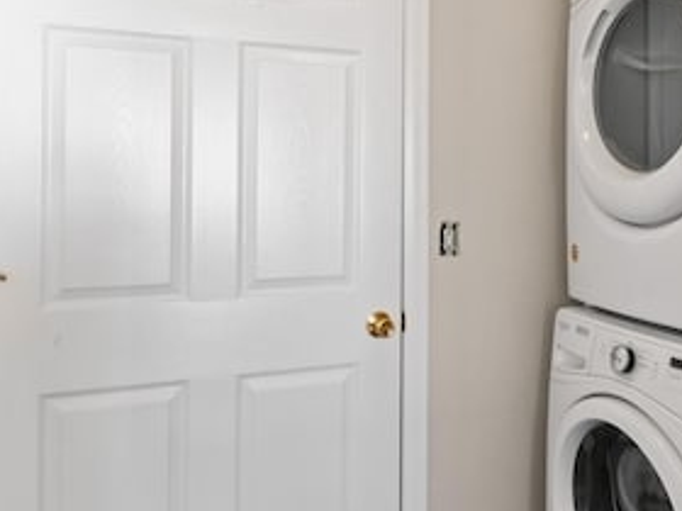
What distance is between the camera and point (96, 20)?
1618 millimetres

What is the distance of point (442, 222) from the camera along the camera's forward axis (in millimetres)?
1853

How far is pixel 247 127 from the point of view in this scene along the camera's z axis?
67.6 inches

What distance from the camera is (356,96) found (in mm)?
1776

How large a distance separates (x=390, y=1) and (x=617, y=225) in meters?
0.74

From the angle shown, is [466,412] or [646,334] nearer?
[646,334]

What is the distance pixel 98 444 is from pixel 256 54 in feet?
2.88

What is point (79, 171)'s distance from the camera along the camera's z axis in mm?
1631

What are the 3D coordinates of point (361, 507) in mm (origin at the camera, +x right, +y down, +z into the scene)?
(57, 589, 1833)

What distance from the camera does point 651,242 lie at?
1.45 m

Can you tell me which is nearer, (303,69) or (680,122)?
(680,122)

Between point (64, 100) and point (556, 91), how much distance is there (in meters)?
1.14

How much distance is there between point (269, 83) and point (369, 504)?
1.00 metres

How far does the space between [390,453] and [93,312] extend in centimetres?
73

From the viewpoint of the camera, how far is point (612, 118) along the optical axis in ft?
5.37

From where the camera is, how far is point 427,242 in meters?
1.84

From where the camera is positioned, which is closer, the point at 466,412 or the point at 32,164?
the point at 32,164

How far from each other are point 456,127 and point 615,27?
0.44 m

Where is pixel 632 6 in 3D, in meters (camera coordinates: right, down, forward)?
(0.63, -0.54, 1.58)

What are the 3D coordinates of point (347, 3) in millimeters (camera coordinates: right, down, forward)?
(20, -575, 1756)

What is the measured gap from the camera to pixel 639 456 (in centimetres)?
159
